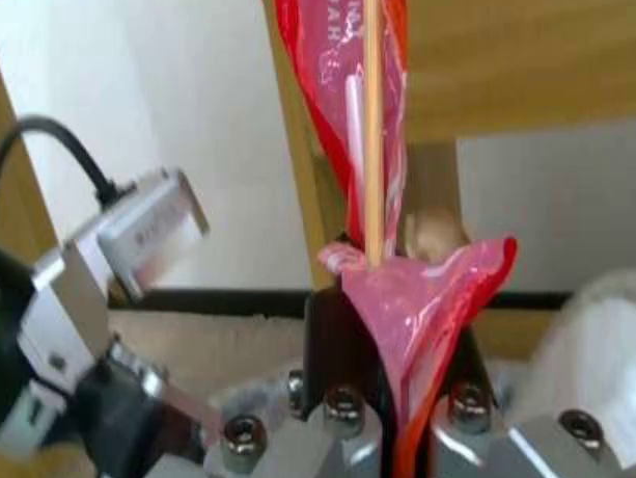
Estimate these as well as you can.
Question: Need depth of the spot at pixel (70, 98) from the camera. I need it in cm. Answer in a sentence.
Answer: The camera's distance to the spot at pixel (70, 98) comes out to 106.4 cm.

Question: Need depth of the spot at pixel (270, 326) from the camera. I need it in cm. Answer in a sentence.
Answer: The camera's distance to the spot at pixel (270, 326) comes out to 96.4 cm.

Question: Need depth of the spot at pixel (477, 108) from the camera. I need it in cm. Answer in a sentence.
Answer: The camera's distance to the spot at pixel (477, 108) comes out to 27.7 cm.

